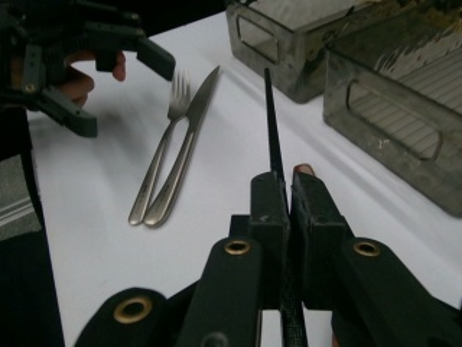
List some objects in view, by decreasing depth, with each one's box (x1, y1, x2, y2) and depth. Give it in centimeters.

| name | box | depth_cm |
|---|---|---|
| clear gray plastic bin | [225, 0, 417, 103] | 28.6 |
| silver table knife | [144, 67, 219, 227] | 25.2 |

